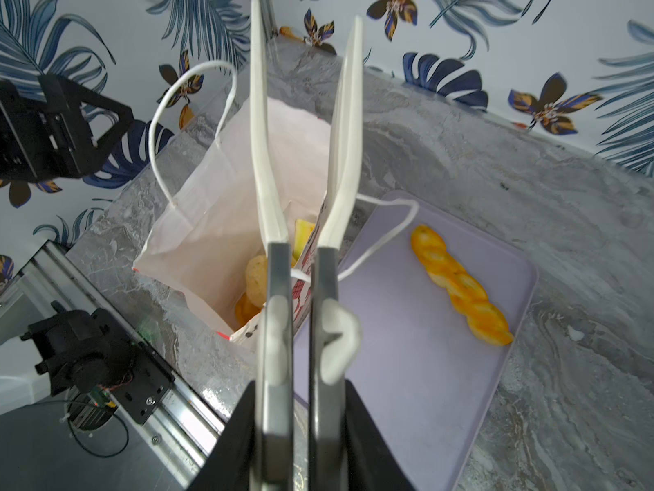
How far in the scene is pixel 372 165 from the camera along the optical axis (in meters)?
0.567

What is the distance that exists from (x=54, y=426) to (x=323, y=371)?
0.594 meters

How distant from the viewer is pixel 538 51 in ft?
1.628

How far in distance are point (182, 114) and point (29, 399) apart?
62.7 cm

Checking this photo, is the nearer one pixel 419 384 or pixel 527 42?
pixel 419 384

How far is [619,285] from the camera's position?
0.470 m

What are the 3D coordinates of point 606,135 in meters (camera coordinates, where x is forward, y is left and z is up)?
(0.536, -0.497, 0.184)

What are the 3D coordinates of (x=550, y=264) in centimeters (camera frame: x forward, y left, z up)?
(48.5, -36.4, -2.8)

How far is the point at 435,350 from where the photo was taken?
17.30 inches

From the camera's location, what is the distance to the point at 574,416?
40.8 centimetres

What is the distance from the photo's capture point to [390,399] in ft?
1.362

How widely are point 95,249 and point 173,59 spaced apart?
442 millimetres

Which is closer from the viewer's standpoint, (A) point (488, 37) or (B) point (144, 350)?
(B) point (144, 350)

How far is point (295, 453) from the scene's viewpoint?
395 mm

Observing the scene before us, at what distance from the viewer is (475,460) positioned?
15.38 inches

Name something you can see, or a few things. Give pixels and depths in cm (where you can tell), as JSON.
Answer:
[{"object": "loaf", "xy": [459, 284], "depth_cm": 44.6}, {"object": "round bun", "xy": [256, 273]}, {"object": "yellow wedge", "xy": [302, 235]}]

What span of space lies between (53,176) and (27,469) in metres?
0.473

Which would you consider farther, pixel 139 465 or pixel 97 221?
pixel 97 221
